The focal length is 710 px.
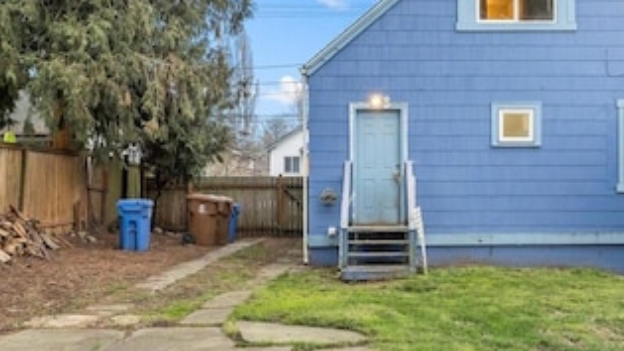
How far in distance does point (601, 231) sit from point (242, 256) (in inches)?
240

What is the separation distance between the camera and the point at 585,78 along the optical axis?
10.8m

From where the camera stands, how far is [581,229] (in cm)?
1071

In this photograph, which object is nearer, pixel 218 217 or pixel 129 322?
pixel 129 322

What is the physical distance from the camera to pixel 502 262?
10.8 metres

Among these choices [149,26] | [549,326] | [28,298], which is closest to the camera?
[549,326]

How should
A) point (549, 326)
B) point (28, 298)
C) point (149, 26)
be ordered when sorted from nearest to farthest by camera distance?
1. point (549, 326)
2. point (28, 298)
3. point (149, 26)

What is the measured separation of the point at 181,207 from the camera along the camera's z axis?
18337 mm

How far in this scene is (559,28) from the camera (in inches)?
427

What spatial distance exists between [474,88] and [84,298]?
6413 mm

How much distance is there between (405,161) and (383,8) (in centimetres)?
238

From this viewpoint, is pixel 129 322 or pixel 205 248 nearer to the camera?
pixel 129 322

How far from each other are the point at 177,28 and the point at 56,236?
4.65 metres

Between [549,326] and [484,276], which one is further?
[484,276]

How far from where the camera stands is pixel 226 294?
8243mm

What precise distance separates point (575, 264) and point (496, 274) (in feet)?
6.51

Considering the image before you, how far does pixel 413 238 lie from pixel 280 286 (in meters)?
2.22

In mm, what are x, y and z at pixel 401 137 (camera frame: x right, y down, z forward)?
(1416, -584, 11057)

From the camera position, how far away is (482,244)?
428 inches

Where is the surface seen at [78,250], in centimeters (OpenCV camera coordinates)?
(-394, 130, 1254)

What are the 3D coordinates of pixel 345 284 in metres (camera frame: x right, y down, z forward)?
(0.45, 1.41, 9.10)

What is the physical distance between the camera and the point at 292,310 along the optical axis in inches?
264

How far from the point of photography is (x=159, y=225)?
18.4 meters
